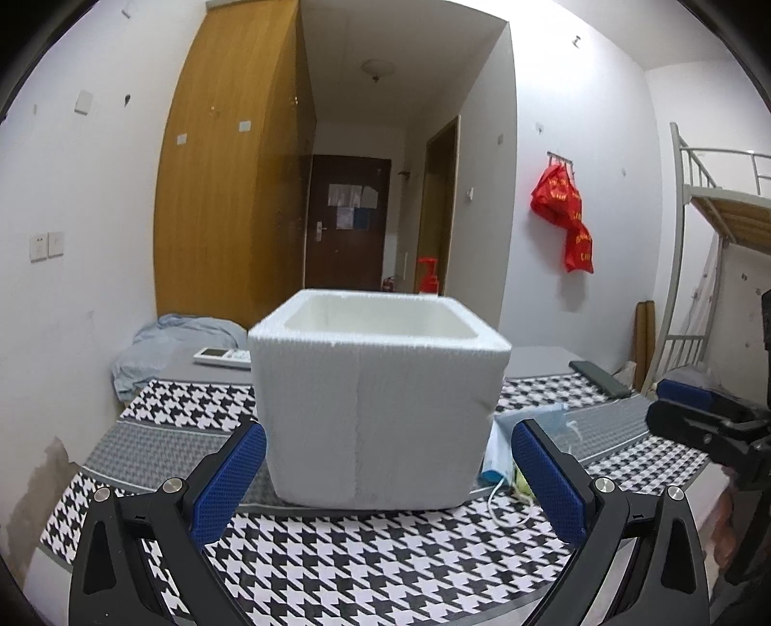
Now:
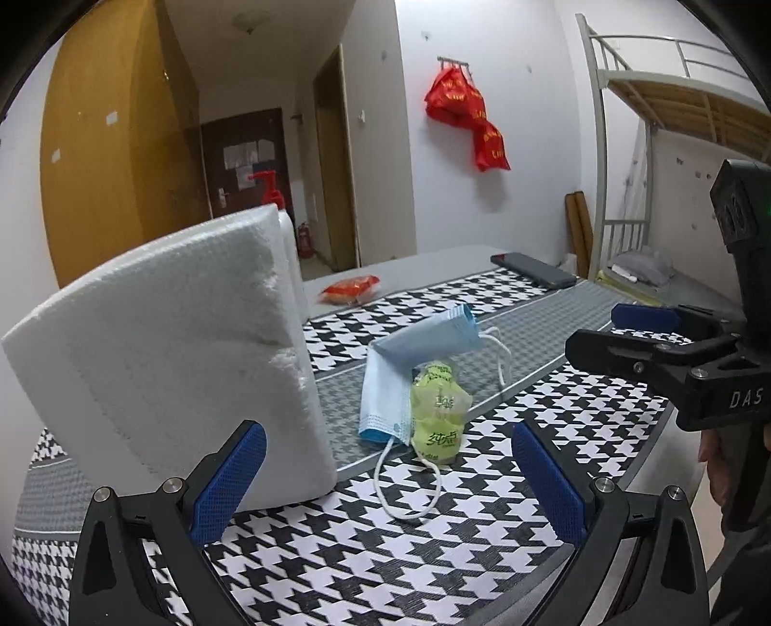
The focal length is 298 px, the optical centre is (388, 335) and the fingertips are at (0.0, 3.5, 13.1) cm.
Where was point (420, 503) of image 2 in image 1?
[515, 520]
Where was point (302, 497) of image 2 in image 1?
[444, 505]
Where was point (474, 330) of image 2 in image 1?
[565, 420]
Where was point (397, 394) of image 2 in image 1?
[507, 453]
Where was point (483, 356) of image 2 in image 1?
[559, 439]
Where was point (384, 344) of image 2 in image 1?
[501, 419]
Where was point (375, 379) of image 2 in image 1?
[495, 441]
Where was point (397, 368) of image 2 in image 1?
[506, 436]
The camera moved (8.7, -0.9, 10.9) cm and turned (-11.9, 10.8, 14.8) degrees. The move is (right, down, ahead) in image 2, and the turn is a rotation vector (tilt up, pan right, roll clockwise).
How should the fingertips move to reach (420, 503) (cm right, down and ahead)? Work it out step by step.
In image 1: (515, 520)
Lens distortion: too large to triangulate
Estimated depth: about 15.8 cm
Right of the camera: about 2.0 cm
Down from the camera: about 10.1 cm
From the fingertips = (right, down, depth) - fingertips = (2.0, 10.1, 15.8) - (0.0, 3.5, 13.1) = (2.0, 6.6, 2.7) cm
Would closing now pinch that exact spot? no
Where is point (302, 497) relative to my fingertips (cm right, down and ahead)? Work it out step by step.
In image 1: (444, 505)
Lens distortion: too large to triangulate
Estimated depth: about 15.6 cm
Right of the camera: about -5.2 cm
Down from the camera: about 9.8 cm
From the fingertips = (right, down, depth) - fingertips = (-5.2, 9.8, 15.6) - (0.0, 3.5, 13.1) = (-5.2, 6.3, 2.5) cm
Would closing now pinch that exact spot? no
